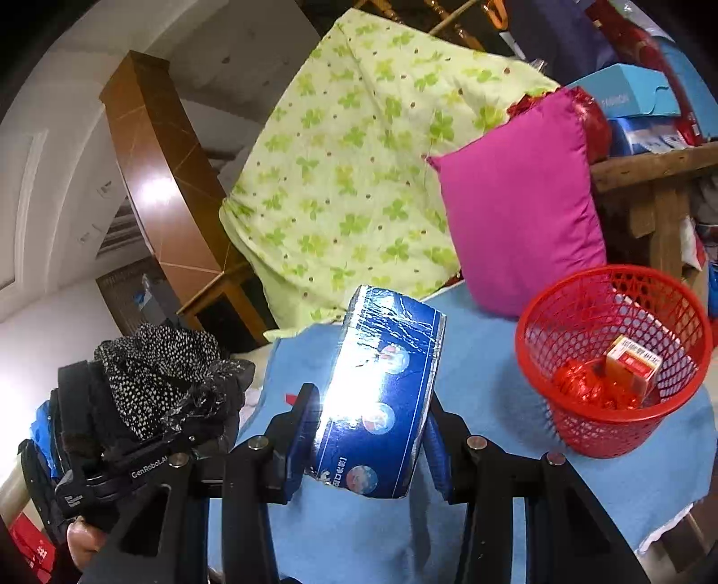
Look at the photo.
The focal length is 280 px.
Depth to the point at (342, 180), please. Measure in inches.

Roughly 41.9 in.

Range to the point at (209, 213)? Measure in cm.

The point at (209, 213) sits about 115.3 cm away.

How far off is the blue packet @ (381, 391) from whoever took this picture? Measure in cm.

10.1 cm, roughly.

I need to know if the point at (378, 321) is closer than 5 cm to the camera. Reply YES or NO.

NO

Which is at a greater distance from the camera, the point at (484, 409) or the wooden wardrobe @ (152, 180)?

The wooden wardrobe @ (152, 180) sits farther back.

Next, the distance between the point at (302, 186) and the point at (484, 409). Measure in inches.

It's about 44.2 in.

